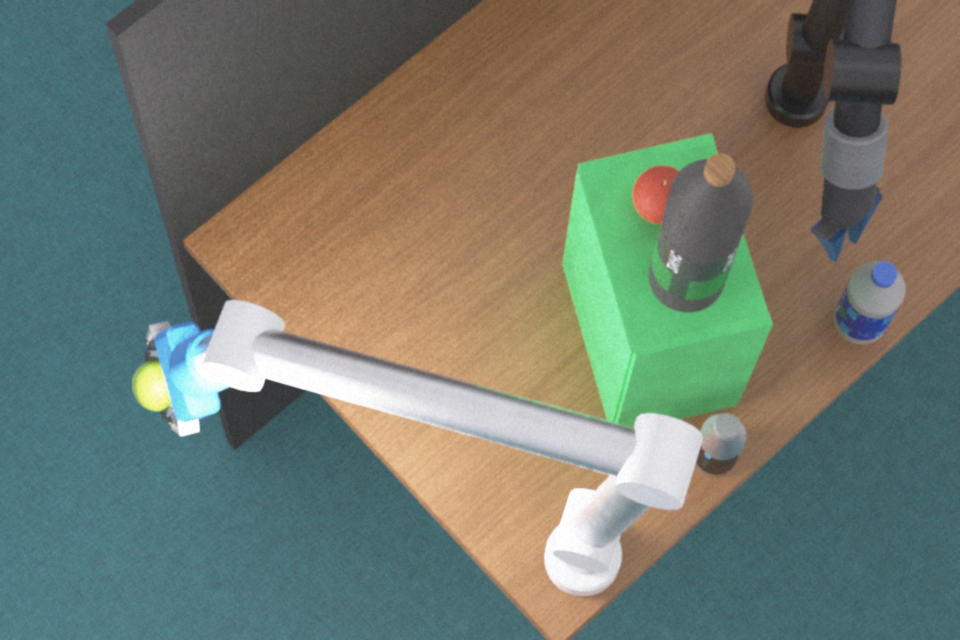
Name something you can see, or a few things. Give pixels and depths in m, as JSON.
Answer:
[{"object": "bottle", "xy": [700, 233], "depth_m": 2.314}]

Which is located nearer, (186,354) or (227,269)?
(186,354)

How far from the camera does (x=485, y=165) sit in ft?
9.58

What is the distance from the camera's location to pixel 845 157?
7.712 feet

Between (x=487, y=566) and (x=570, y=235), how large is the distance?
0.42 metres

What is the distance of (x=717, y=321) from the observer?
253.0 cm

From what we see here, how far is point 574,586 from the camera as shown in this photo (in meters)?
2.69

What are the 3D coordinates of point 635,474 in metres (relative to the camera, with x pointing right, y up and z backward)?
(0.157, -0.156, -2.246)

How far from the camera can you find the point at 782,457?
3.76 metres

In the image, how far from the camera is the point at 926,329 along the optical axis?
3.85 metres

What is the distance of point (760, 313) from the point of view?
253.4cm

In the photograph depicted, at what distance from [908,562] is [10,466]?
1510 mm

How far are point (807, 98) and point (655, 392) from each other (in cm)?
49.4

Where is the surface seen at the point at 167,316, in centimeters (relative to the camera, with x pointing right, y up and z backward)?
(-53.8, 0.6, -382.3)

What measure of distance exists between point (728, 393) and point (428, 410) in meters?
0.55

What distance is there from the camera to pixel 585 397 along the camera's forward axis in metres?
2.81

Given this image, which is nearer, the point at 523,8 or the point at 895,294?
the point at 895,294

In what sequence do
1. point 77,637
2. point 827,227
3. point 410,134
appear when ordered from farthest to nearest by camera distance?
point 77,637 → point 410,134 → point 827,227
